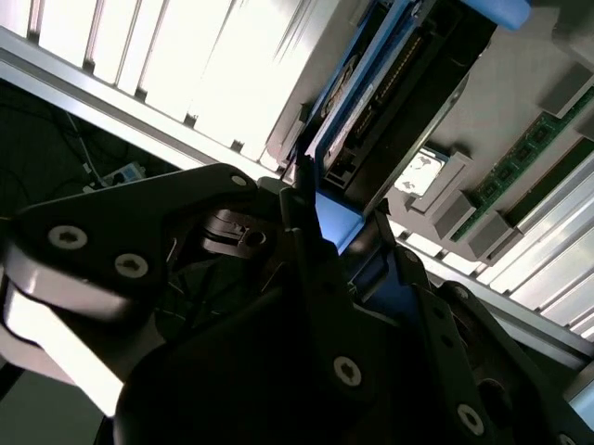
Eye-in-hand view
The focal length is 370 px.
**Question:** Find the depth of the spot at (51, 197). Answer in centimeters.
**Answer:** That's 129 cm.

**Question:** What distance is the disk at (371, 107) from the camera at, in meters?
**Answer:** Approximately 0.12 m.

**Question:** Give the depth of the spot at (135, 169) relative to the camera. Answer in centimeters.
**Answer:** Estimated at 120 cm.

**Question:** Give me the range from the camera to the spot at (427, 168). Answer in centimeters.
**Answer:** The spot at (427, 168) sits about 26 cm away.

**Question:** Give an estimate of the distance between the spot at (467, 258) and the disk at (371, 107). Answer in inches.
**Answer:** ~9 in

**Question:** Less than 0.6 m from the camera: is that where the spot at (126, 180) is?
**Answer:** No.

